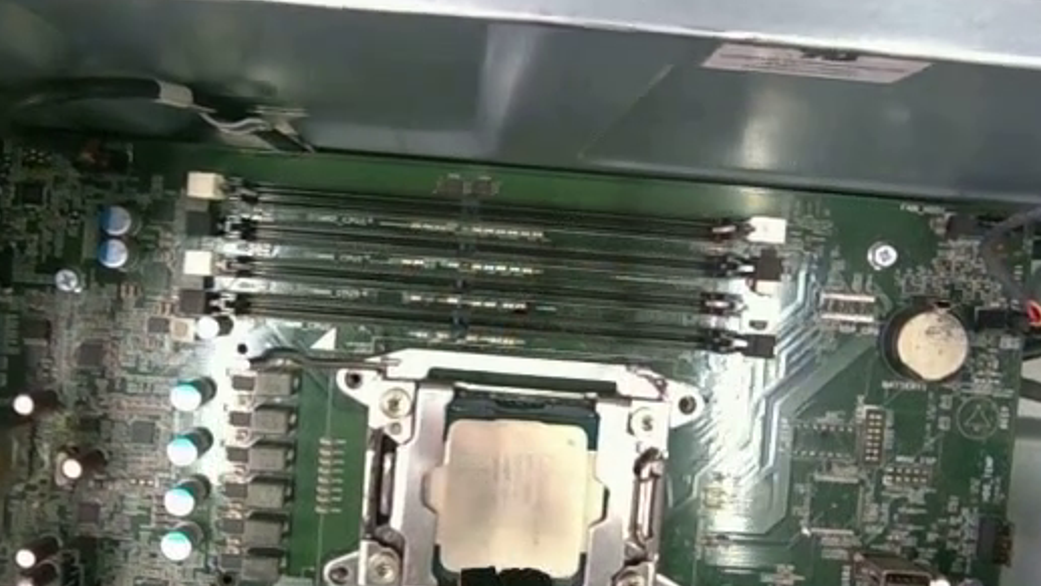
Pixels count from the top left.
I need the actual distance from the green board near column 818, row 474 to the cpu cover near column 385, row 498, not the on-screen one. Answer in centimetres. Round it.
around 12 cm
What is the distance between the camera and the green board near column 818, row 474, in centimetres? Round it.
around 23 cm
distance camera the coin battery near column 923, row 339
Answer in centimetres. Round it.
around 22 cm
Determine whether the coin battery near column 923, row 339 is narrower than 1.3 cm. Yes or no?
no
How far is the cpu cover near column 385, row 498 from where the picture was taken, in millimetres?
around 221 mm
